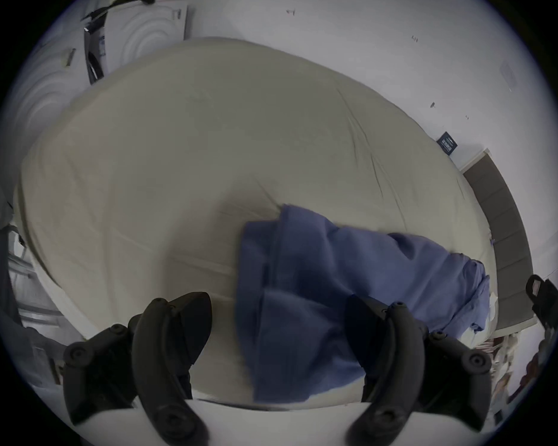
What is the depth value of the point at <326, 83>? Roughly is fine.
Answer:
around 39 cm
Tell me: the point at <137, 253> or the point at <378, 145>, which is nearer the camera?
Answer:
the point at <137, 253>
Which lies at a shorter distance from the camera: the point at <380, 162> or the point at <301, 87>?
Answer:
the point at <380, 162>
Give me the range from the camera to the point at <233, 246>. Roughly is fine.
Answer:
around 13 cm
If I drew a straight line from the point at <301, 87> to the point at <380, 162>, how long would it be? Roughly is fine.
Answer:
around 25 cm
